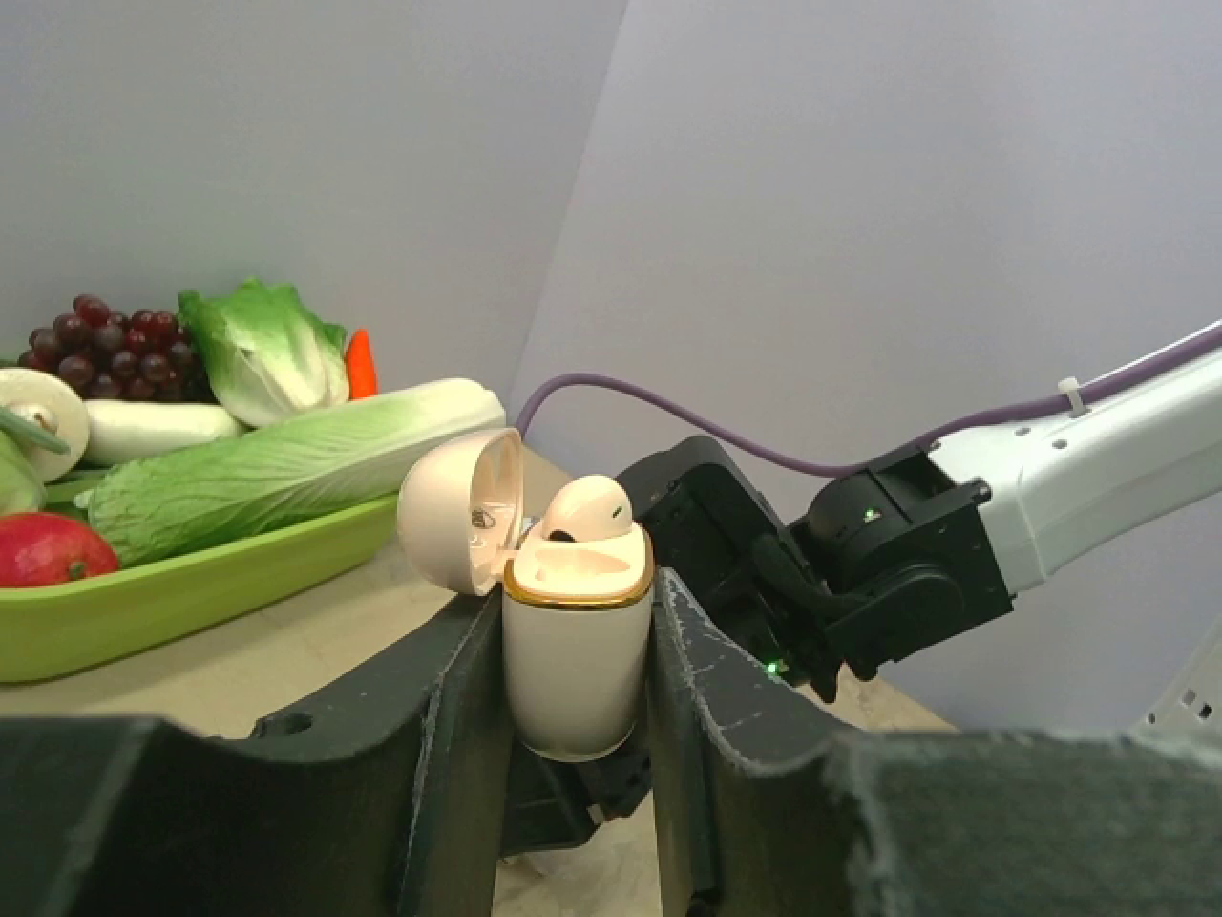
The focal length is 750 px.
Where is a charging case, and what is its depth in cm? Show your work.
Pixel: (575, 597)
Edges: (458, 438), (634, 717)
Size in pixels = √((634 - 458)² + (717 - 438)²) = 330 px
Real size ≈ 5.0 cm
Distance = focal length · real size / size in pixels = 750 · 5.0 / 330 = 11.4 cm
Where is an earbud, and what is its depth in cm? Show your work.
Pixel: (592, 511)
Edges: (548, 509), (631, 509)
Size in pixels = 631 - 548 = 83 px
Real size ≈ 1.5 cm
Distance = focal length · real size / size in pixels = 750 · 1.5 / 83 = 13.6 cm
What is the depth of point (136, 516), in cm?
44.1
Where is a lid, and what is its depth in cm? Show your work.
Pixel: (461, 495)
Edges: (460, 438), (460, 591)
Size in pixels = 591 - 438 = 153 px
Real size ≈ 2.3 cm
Distance = focal length · real size / size in pixels = 750 · 2.3 / 153 = 11.3 cm
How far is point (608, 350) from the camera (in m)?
0.935
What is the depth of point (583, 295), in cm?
94.8
